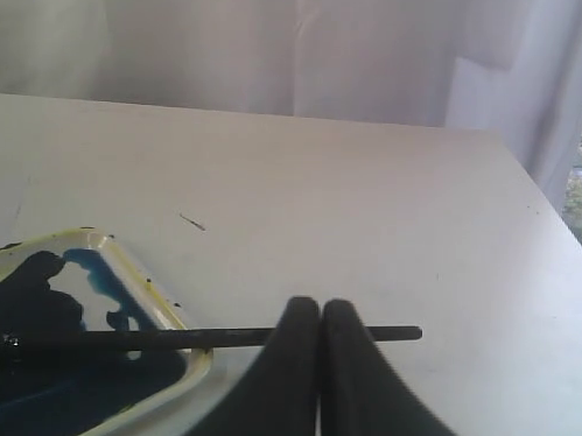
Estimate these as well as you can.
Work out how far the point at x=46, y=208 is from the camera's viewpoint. 21.9 inches
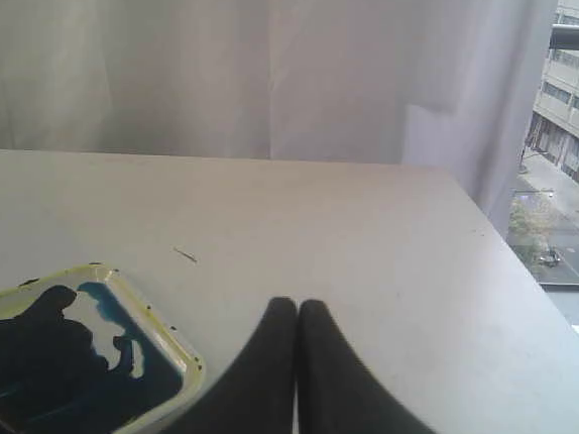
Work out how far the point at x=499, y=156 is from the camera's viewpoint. 31.4 inches
